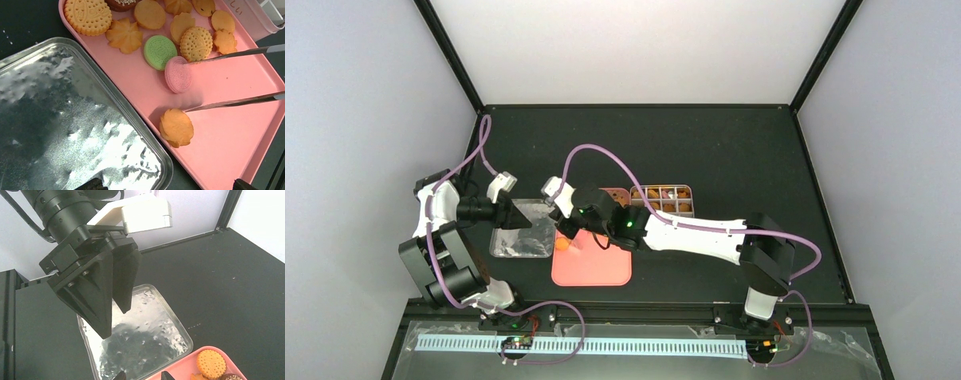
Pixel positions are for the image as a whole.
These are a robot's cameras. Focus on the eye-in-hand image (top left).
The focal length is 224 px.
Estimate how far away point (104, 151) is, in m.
0.205
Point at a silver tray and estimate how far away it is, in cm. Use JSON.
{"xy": [52, 113], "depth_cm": 19.3}
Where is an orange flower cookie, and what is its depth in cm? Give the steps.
Position in the image: (176, 127)
Edge pixels: (163, 114), (190, 141)
Size in pixels = sqrt((190 - 163)^2 + (141 - 114)^2) = 38 px
Physical size: about 4.1 cm
Distance = focal length * physical size / size in pixels = 224 * 4.1 / 38 = 24.2 cm
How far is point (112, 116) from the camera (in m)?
0.217
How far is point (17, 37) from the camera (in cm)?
20.0
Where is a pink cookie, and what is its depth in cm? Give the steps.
Position in the image: (178, 75)
Edge pixels: (173, 57), (183, 92)
Size in pixels = sqrt((183 - 173)^2 + (92 - 57)^2) = 36 px
Physical size: about 4.3 cm
Distance = focal length * physical size / size in pixels = 224 * 4.3 / 36 = 26.8 cm
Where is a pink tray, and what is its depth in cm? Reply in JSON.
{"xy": [236, 113], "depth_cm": 30.3}
